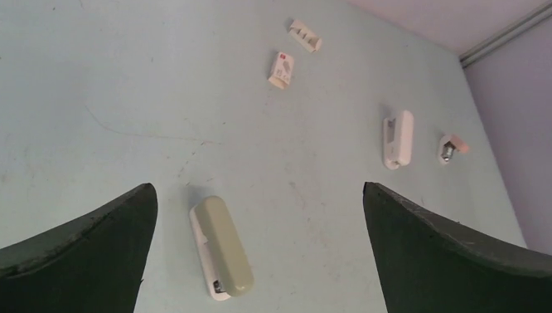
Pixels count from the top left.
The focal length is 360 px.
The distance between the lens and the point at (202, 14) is five hundred twenty-four millimetres.
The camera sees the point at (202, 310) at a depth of three hundred seventy-two millimetres.
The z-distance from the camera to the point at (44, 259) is seventy-three millimetres.
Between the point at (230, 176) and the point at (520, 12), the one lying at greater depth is the point at (520, 12).
